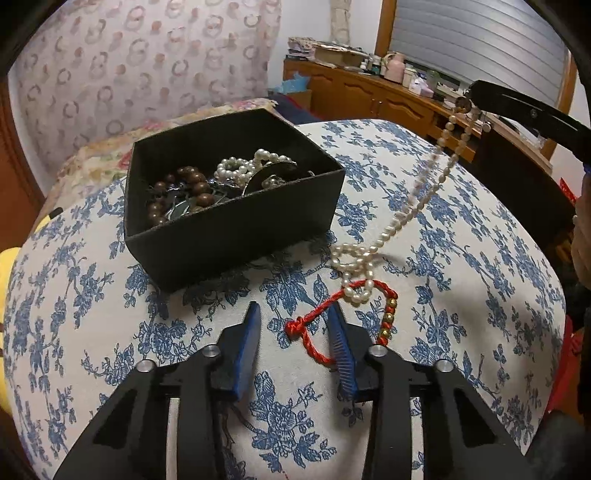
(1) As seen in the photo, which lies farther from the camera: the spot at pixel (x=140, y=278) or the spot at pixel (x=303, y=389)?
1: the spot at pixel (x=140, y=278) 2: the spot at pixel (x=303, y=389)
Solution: 1: the spot at pixel (x=140, y=278)
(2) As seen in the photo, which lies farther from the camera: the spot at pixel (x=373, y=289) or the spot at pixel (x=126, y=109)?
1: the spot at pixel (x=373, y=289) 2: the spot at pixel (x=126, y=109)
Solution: 2: the spot at pixel (x=126, y=109)
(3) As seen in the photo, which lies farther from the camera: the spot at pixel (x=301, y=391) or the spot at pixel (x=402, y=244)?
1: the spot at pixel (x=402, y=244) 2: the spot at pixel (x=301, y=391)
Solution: 1: the spot at pixel (x=402, y=244)
